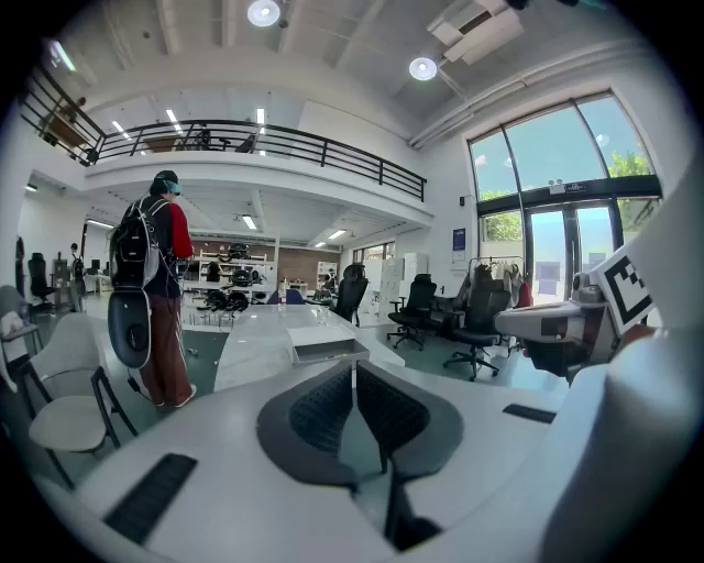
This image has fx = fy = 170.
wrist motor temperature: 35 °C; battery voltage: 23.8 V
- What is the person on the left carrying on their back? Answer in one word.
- Backpack
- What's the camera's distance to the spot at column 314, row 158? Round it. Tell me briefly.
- 263 cm or so.
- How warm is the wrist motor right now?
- 35 °C
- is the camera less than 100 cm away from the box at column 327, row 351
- Yes.
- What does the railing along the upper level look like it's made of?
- Dark painted metal
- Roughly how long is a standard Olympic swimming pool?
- 50 metres
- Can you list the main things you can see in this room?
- There is a person, a white table, several chairs, a balcony with a railing, ceiling lights, shelves and tall glass doors.
